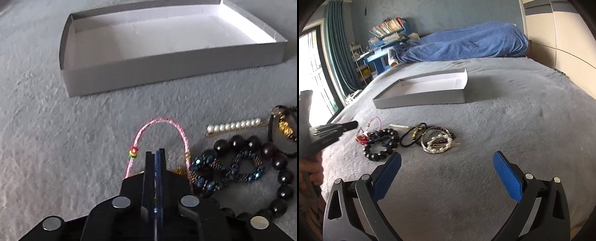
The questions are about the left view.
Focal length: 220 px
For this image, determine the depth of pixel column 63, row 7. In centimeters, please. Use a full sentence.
The estimated depth of pixel column 63, row 7 from the camera is 47.0 cm.
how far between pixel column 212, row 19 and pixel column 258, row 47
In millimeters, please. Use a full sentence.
The vector from pixel column 212, row 19 to pixel column 258, row 47 has a length of 165 mm.
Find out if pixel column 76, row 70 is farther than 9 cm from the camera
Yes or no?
yes
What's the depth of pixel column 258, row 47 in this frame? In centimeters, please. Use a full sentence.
Pixel column 258, row 47 lies at roughly 24.4 cm from the camera.
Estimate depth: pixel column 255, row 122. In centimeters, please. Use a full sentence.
Along the camera's viewing axis, pixel column 255, row 122 is 19.7 cm out.
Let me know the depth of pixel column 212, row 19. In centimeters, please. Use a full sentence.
Along the camera's viewing axis, pixel column 212, row 19 is 37.4 cm out.
